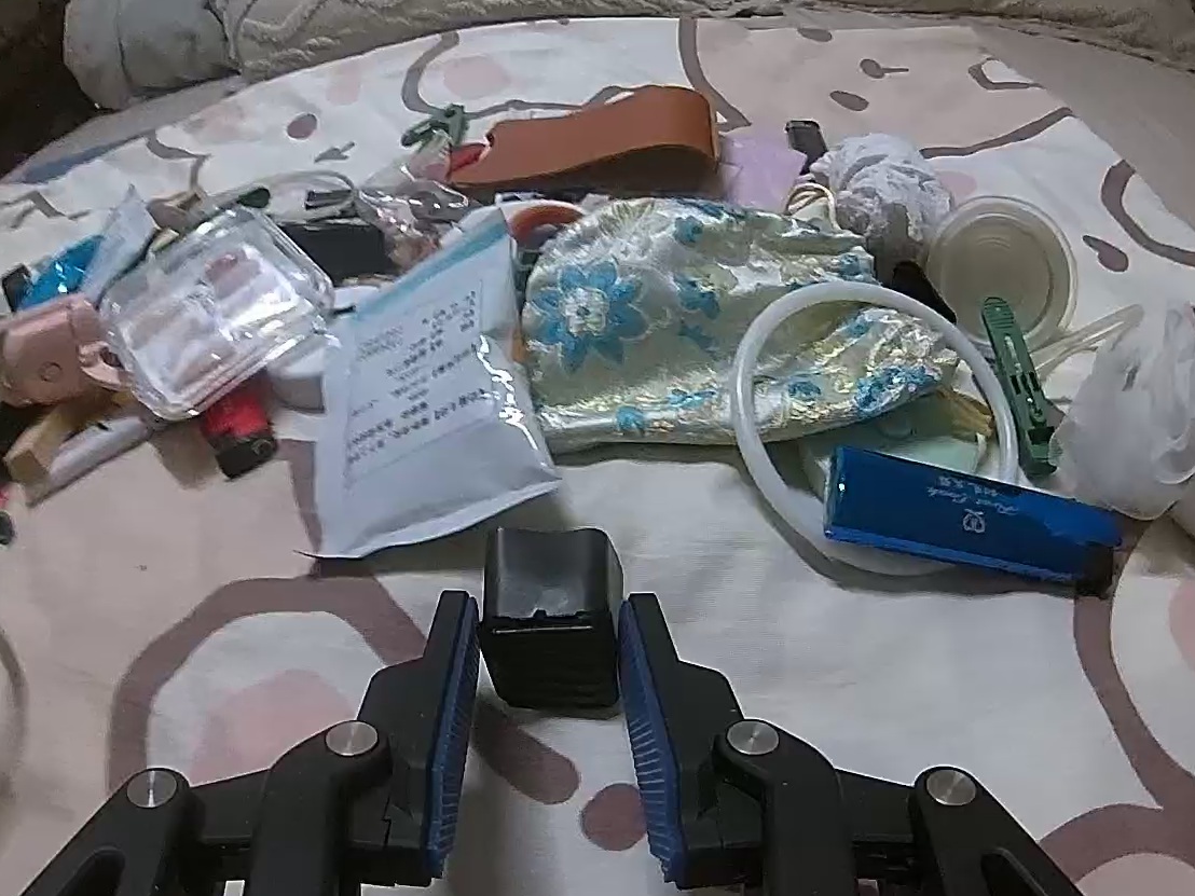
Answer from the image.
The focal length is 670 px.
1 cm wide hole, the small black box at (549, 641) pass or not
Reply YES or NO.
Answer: NO.
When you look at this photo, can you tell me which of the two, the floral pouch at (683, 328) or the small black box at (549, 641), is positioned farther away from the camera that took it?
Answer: The floral pouch.
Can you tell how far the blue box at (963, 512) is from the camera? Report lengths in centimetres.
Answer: Roughly 12.2 cm.
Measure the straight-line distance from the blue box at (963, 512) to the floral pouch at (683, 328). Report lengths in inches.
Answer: Roughly 3.3 in.
